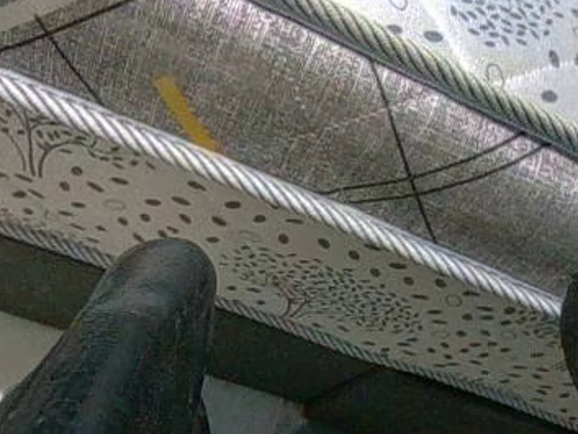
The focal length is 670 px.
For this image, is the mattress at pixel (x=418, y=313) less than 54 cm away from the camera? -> yep
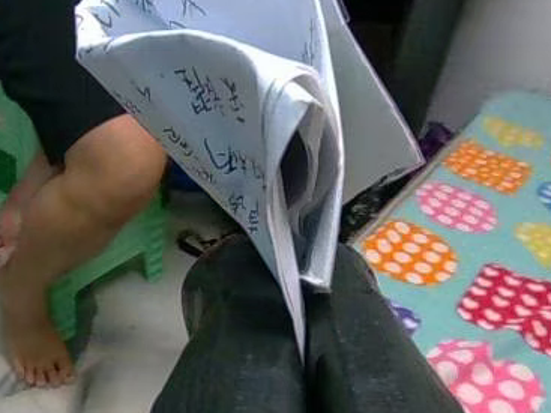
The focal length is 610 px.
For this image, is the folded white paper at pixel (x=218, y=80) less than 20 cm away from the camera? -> yep
